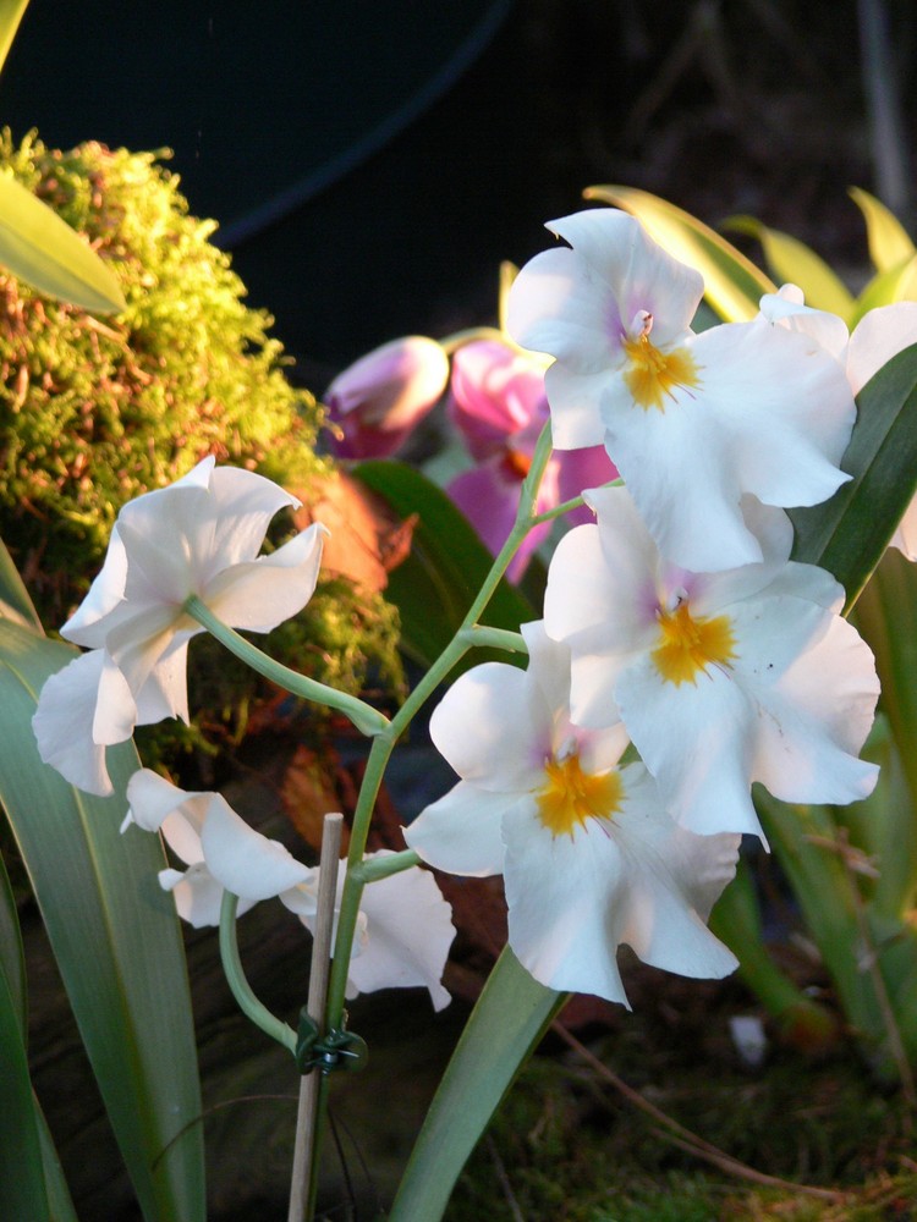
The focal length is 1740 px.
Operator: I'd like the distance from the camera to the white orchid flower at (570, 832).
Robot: 30.1 cm
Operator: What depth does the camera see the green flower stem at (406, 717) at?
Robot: 31.8 cm
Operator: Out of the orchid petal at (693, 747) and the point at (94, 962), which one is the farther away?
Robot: the point at (94, 962)
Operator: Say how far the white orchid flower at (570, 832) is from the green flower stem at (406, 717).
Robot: 3.8 cm
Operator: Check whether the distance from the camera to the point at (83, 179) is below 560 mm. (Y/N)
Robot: Y
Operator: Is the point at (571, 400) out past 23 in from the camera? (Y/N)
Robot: N
